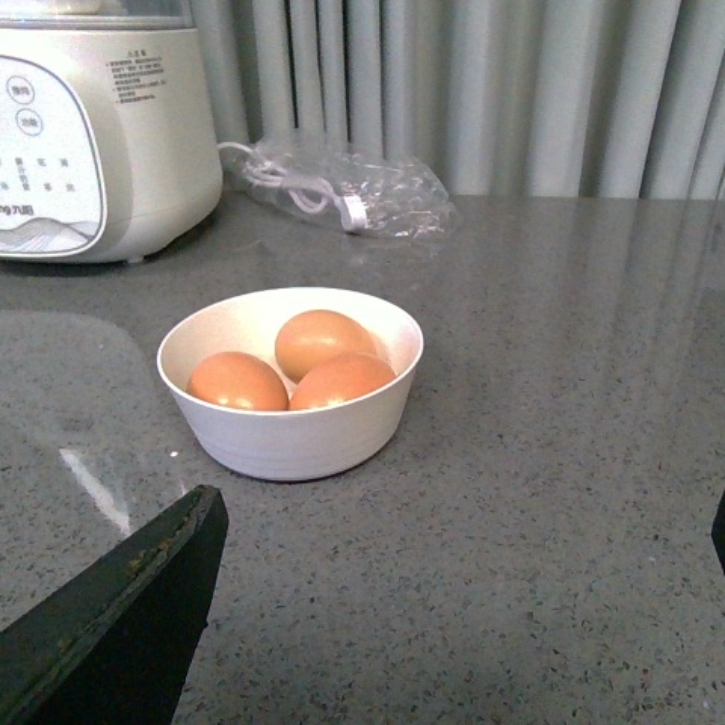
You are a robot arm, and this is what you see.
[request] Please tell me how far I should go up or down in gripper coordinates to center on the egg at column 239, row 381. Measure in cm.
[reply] Move 6.1cm down.
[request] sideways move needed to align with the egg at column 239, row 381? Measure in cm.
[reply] Best guess: 8.0cm left.
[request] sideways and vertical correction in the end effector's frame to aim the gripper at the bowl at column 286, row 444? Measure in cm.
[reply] The gripper should go 5.7cm left and 7.4cm down.
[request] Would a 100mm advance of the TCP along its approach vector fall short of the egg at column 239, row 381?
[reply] yes
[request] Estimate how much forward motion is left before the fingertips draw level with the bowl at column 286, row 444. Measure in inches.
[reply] Still 4.5in.
